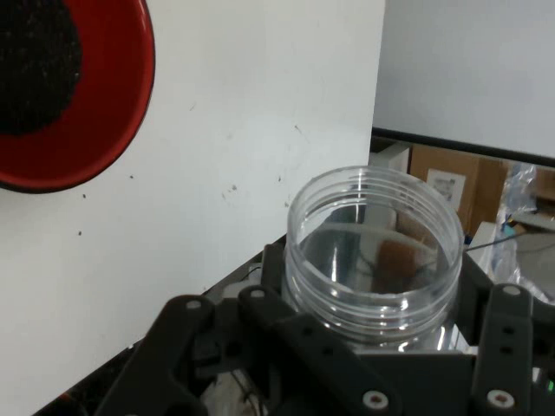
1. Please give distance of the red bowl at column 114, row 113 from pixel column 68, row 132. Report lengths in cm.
3.1 centimetres
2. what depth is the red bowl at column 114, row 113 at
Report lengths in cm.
35.7 centimetres
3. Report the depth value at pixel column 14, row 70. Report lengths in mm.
307 millimetres
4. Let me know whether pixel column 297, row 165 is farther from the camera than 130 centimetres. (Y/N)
N
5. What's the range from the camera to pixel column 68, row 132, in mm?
352 millimetres
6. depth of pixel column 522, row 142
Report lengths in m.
1.168 metres
